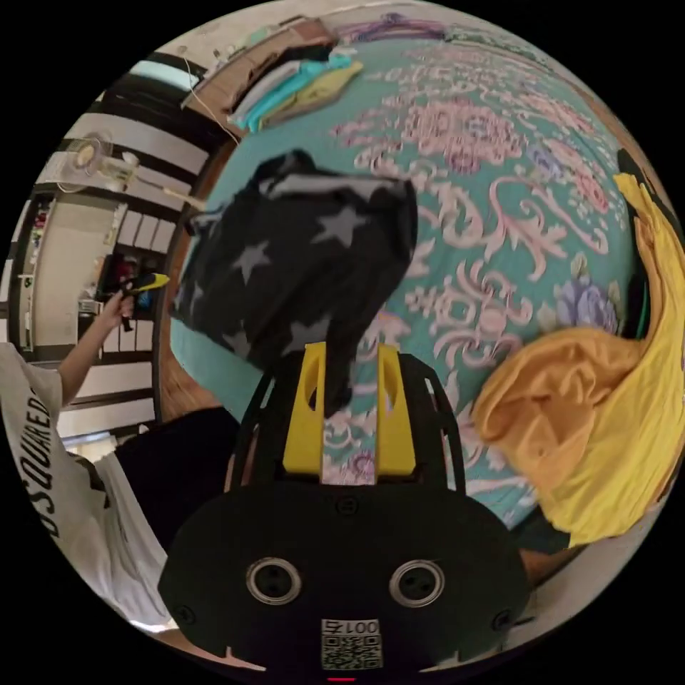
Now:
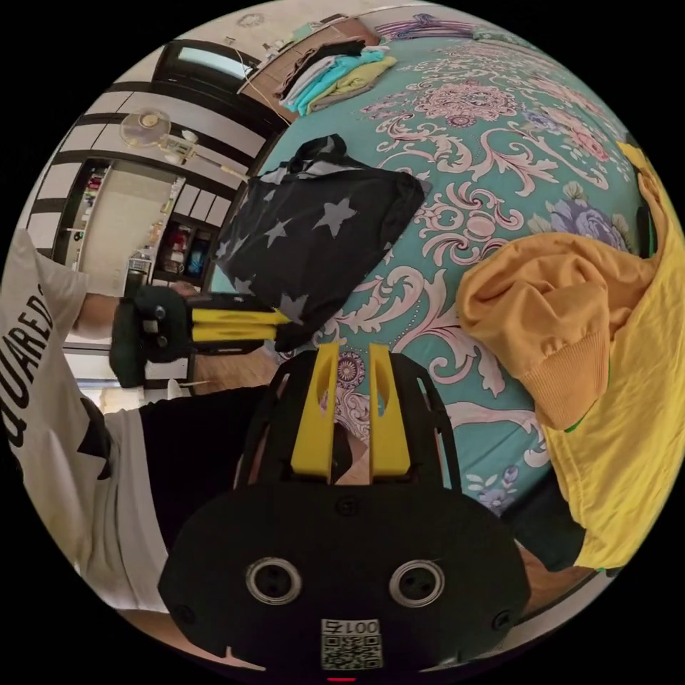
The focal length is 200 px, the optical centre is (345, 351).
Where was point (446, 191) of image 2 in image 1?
[457, 273]
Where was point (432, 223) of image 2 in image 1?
[443, 315]
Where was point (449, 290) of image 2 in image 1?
[463, 393]
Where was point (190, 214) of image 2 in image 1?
[135, 243]
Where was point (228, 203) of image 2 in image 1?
[173, 226]
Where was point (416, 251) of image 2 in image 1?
[428, 349]
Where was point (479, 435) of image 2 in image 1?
[484, 498]
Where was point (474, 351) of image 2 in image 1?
[481, 444]
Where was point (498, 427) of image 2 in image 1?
[499, 490]
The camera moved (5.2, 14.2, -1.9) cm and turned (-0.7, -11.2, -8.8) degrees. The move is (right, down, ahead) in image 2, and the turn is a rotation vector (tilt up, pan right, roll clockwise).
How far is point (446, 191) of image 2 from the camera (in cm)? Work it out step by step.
Match in image 1: (457, 273)
Lens distortion: too large to triangulate
Estimated depth ~ 19.8 cm
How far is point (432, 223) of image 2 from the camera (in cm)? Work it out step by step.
Match in image 1: (443, 315)
Lens distortion: too large to triangulate
Estimated depth ~ 21.4 cm
